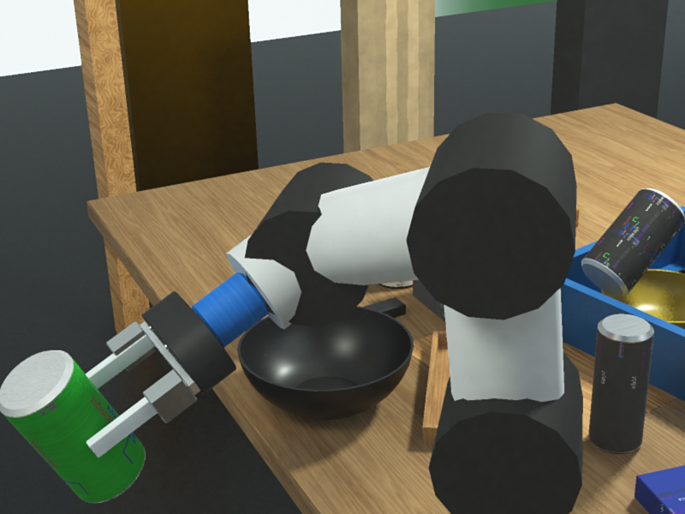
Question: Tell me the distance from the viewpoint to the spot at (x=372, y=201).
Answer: approx. 31.0 inches

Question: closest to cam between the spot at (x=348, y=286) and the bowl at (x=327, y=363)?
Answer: the spot at (x=348, y=286)

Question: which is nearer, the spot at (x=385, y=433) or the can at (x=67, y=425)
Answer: the can at (x=67, y=425)

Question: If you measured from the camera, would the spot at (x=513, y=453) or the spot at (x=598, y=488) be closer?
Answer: the spot at (x=513, y=453)

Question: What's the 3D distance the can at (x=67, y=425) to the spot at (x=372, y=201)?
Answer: approx. 11.4 inches

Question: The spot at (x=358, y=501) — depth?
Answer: approx. 40.3 inches

